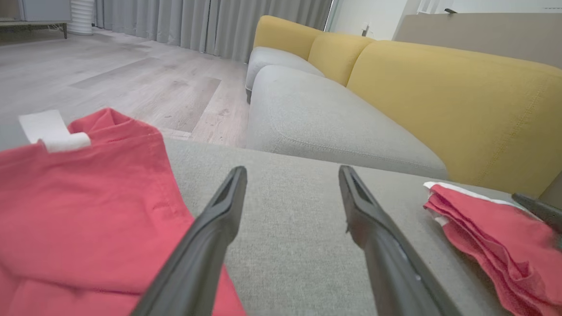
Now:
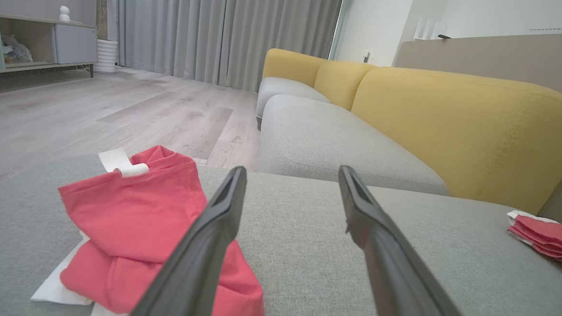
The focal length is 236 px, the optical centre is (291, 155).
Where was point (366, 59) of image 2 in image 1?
[364, 33]
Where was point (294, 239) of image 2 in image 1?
[293, 238]
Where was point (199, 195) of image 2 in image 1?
[166, 179]
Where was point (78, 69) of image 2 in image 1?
[50, 29]
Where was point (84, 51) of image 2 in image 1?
[55, 8]
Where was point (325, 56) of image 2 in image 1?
[321, 27]
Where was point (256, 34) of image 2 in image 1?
out of view
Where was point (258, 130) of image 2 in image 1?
[247, 103]
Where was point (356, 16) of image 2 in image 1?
out of view
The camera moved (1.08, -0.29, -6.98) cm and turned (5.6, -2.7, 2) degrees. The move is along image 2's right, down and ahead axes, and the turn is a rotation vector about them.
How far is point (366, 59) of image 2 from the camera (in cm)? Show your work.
Same point in image 1: (364, 33)
Lens distortion: small
With the camera's turn undone = (364, 33) rotated by (-5.6, 2.7, -2) degrees = (369, 57)
Parallax in x = 369 − 366 = 3 px, too small to triangulate
Estimated depth ≈ 224.7 cm
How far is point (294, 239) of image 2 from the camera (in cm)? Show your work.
Same point in image 1: (293, 238)
Lens distortion: small
With the camera's turn undone = (293, 238) rotated by (-5.6, 2.7, -2) degrees = (308, 265)
Parallax in y = 265 − 239 = 26 px
Pixels from centre = 265 − 155 = 110 px
Depth = (focal length × move down − pixels from centre × move ahead) / parallax = (236 × (-0.29) − 110 × (-6.98)) / 26 = (-68.44 − (-767.8)) / 26 = 699.36 / 26 = 26.9 cm
